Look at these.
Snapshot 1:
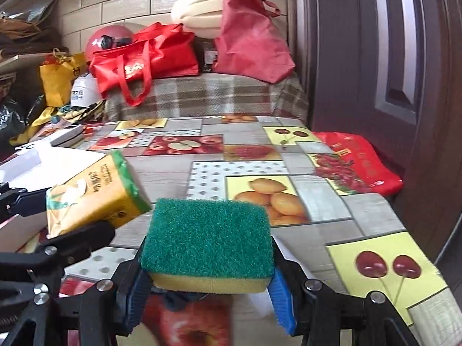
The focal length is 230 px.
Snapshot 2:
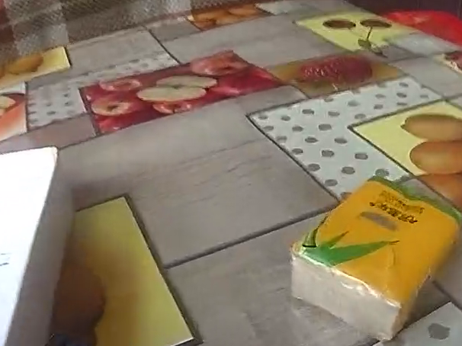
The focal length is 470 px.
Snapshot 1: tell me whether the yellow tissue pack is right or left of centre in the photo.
Left
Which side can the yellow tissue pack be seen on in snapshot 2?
Right
